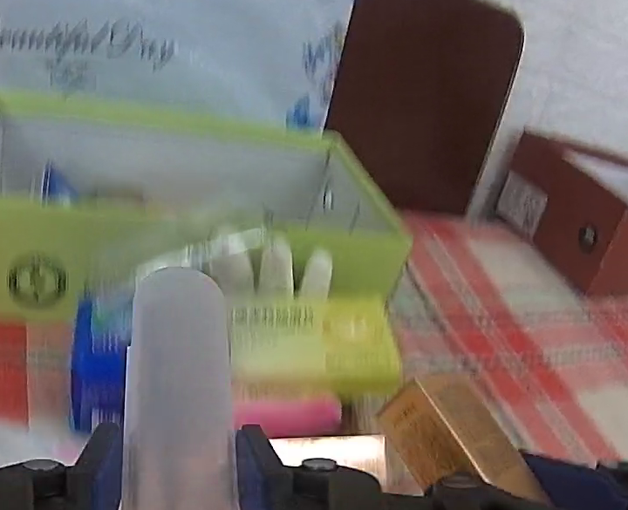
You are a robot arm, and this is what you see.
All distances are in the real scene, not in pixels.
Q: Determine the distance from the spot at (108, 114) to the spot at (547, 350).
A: 404mm
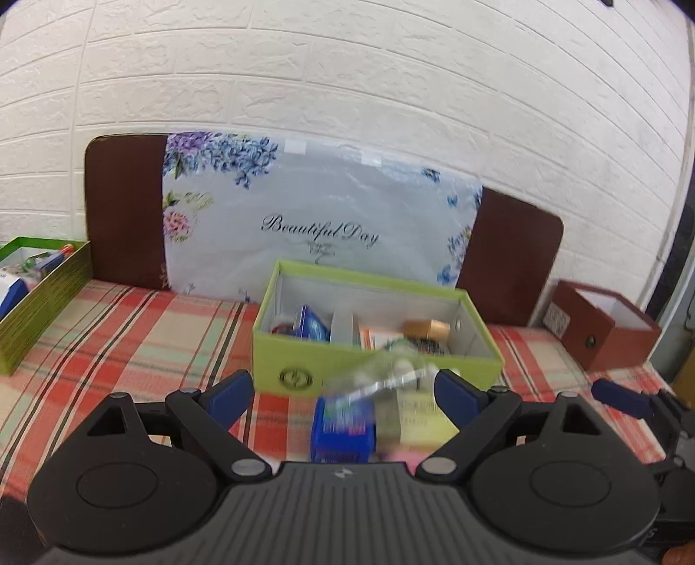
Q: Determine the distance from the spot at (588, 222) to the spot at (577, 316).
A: 202mm
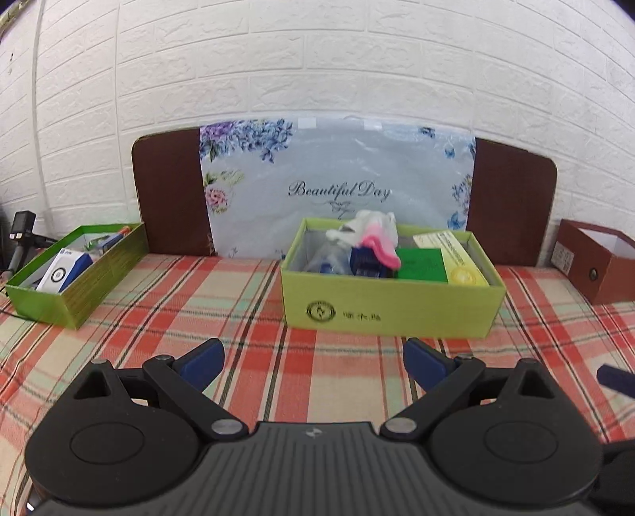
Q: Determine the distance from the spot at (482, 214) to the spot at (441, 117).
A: 192mm
